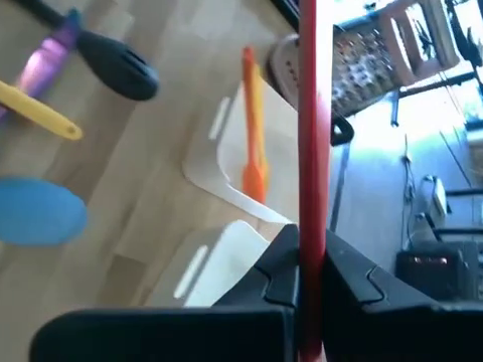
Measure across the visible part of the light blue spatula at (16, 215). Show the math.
Actual size ≈ 5.5 cm
Endpoints: (15, 243), (19, 178)
Size in the image = √((19 - 15)² + (243 - 178)²) = 65 px
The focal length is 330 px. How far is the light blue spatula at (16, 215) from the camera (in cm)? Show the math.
Distance = focal length × actual size / size in the image = 330 × 5.5 / 65 = 27.9 cm
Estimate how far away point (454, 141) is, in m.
4.708
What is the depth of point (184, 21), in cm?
42.4
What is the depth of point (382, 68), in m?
0.468
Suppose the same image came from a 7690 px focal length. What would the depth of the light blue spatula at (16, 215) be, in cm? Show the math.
Distance = focal length × actual size / size in the image = 7690 × 5.5 / 65 = 650.7 cm
